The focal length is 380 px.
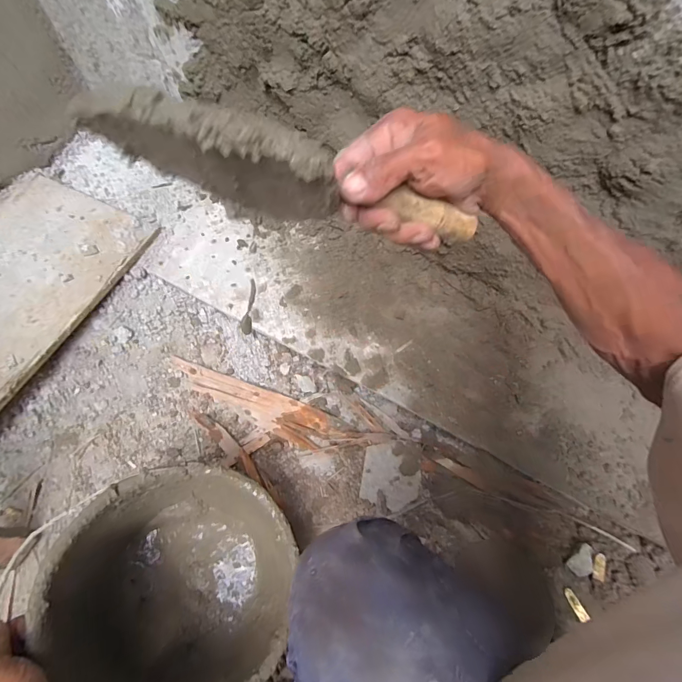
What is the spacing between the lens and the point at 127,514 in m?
0.508

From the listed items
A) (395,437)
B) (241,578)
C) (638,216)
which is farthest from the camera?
(395,437)

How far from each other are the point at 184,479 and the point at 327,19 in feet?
2.138

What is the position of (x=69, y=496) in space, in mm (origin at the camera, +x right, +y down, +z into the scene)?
(-478, 274, 660)

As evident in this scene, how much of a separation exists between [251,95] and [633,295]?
0.667m

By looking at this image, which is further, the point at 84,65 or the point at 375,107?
the point at 84,65

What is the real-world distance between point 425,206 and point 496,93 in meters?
0.291

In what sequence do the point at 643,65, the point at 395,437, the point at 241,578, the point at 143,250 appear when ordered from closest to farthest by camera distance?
the point at 643,65 → the point at 241,578 → the point at 395,437 → the point at 143,250

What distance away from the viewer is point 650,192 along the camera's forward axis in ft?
1.568

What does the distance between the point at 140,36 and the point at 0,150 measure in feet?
1.295

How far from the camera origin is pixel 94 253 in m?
0.781

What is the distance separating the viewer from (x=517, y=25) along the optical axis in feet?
1.353

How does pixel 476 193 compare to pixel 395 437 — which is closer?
pixel 476 193

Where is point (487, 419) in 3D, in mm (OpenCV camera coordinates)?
(265, 142, 681)

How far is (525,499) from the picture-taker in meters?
0.673

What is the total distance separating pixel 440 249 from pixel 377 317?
18.1cm

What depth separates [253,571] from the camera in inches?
22.23

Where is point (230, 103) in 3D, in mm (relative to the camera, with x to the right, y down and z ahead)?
(-206, -443, 701)

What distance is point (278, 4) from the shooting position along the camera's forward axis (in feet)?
1.666

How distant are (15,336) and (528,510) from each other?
981 mm

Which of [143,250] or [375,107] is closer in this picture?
[375,107]

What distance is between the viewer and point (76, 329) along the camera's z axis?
0.752 meters

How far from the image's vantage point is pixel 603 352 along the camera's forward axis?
34.0 cm
